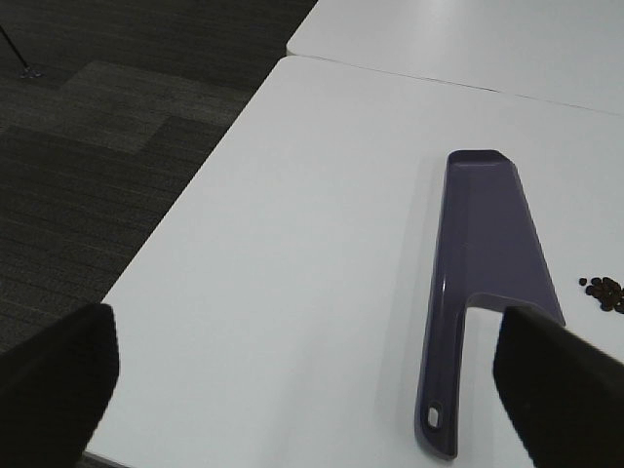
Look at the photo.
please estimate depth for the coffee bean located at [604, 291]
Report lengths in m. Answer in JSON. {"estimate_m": 0.44}
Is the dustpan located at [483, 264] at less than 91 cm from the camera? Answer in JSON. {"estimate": true}
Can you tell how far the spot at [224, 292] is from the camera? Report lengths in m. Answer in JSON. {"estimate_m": 0.42}
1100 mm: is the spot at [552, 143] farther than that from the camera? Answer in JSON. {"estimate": false}
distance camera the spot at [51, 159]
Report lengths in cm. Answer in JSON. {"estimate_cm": 162}
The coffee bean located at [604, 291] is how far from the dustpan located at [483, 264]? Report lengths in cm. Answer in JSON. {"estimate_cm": 11}
